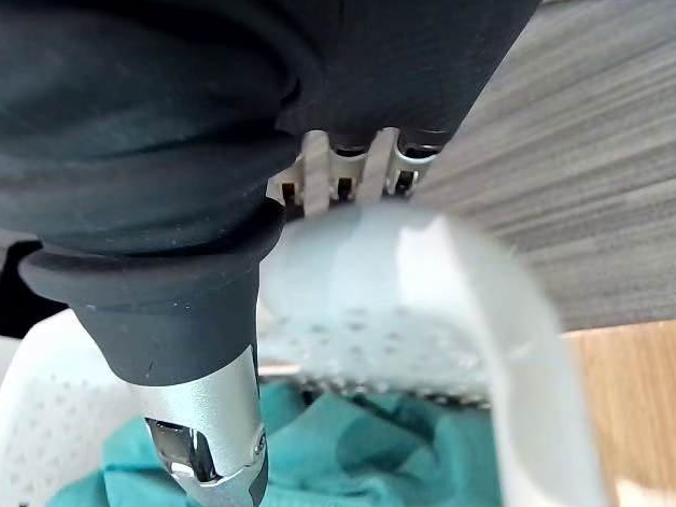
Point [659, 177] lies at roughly 52.3 cm from the camera.
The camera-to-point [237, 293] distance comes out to 6.2 cm.
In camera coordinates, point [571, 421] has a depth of 8.3 cm.
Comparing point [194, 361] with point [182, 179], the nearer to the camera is point [182, 179].
